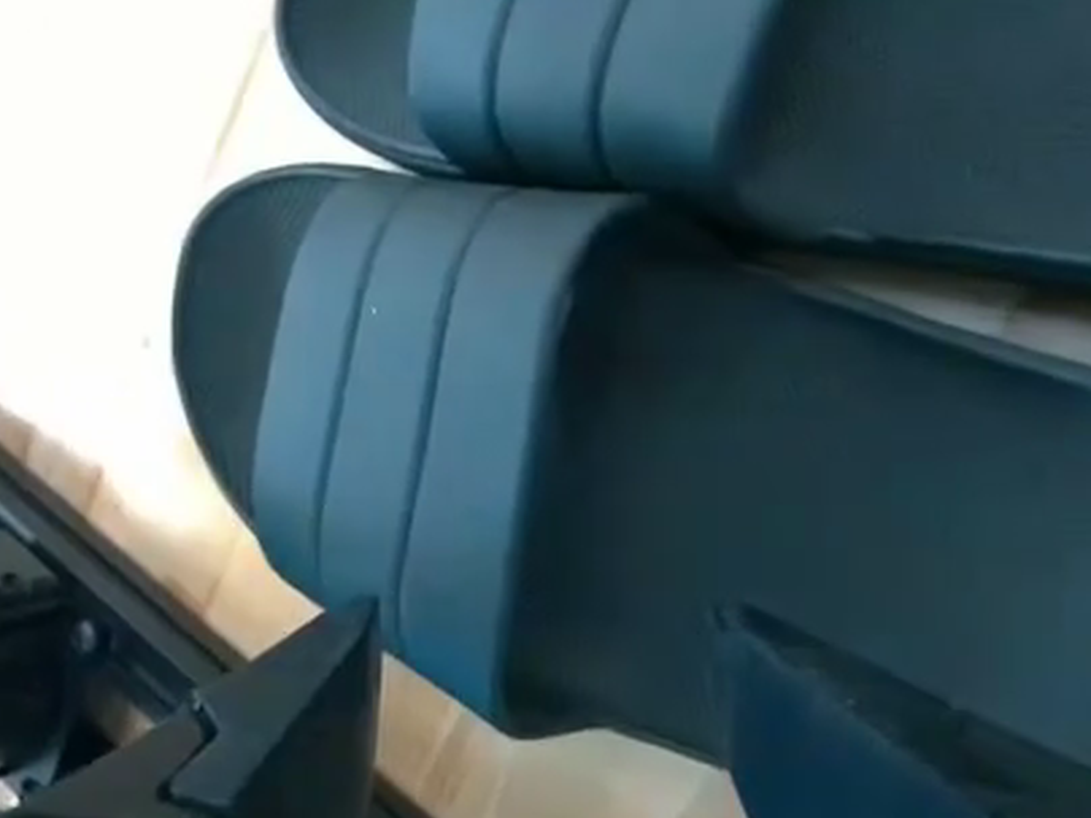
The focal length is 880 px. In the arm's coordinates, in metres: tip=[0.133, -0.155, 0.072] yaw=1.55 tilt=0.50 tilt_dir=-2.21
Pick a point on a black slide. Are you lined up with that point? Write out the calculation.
Black slide: at (1062, 133)
Where the gripper would land: (646, 569)
Offset right in the picture ~ 0.062 m
Offset up in the picture ~ 0.069 m
Picture right, in the arm's axes = (cos(yaw), sin(yaw)) = (cos(1.55), sin(1.55)) = (0.021, 1.000)
Picture up, in the arm's axes = (-sin(yaw), cos(yaw)) = (-1.000, 0.021)
Move = offset right * picture right + offset up * picture up = 0.062 * (0.021, 1.000) + 0.069 * (-1.000, 0.021) = (-0.068, 0.063) m
New position = tip + move = (0.133, -0.155) + (-0.068, 0.063) = (0.065, -0.092) m
Length of the move = sqrt((-0.068)**2 + 0.063**2) = 0.093 m
Lined up (within 0.02 m)? 0.093 >= 0.02, so no
